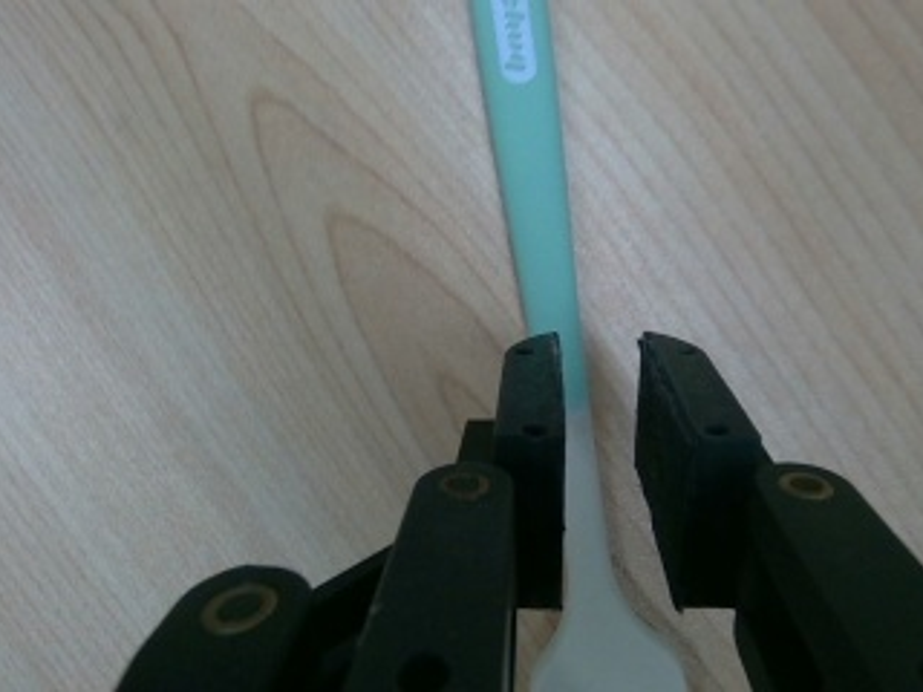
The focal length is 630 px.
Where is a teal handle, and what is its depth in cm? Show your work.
Location: (555, 281)
Opposite edges: (507, 204), (567, 196)
Apparent size = sqrt((567 - 507)^2 + (204 - 196)^2) = 61 px
Real size ≈ 1.2 cm
Distance = focal length * real size / apparent size = 630 * 1.2 / 61 = 12.4 cm
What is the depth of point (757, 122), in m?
0.13
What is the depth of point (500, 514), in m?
0.07
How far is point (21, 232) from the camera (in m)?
0.12
